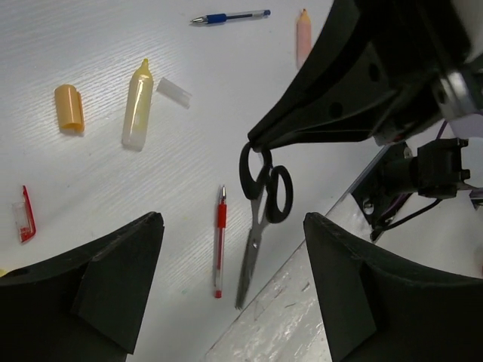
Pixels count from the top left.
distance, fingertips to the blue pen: 39 cm
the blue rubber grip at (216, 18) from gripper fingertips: 34 cm
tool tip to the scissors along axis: 5 cm
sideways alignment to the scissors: right: 2 cm
